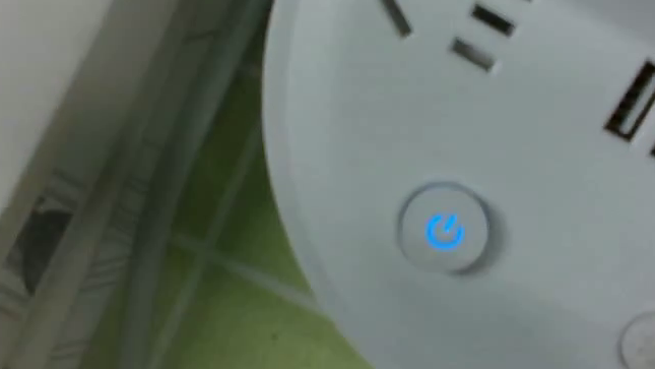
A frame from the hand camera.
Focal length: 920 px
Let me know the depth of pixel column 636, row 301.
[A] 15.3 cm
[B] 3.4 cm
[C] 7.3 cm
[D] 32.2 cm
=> [A] 15.3 cm
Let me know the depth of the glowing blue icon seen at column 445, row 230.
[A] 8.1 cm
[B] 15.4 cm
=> [B] 15.4 cm
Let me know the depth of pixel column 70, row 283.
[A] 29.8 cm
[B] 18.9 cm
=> [B] 18.9 cm
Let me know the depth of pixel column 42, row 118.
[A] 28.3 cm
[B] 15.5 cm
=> [B] 15.5 cm
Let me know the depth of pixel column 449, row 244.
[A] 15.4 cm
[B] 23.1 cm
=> [A] 15.4 cm
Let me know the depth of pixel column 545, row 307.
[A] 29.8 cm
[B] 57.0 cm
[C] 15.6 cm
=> [C] 15.6 cm
